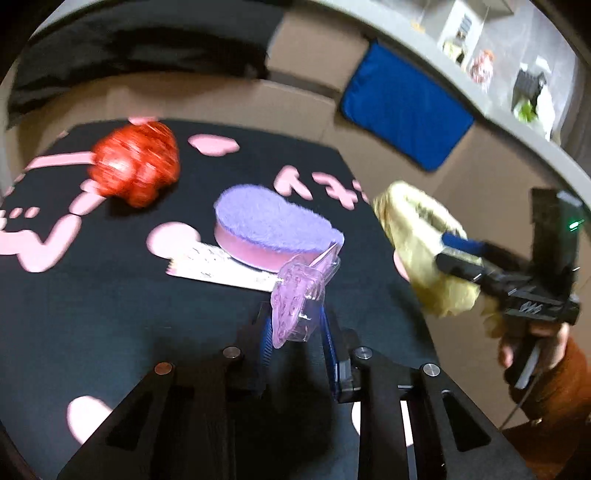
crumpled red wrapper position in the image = (137, 166)
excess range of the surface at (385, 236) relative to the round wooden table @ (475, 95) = No round wooden table in view
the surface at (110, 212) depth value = 17.2cm
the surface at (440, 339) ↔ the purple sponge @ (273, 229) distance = 61.6cm
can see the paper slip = Yep
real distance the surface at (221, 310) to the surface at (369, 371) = 12.2cm
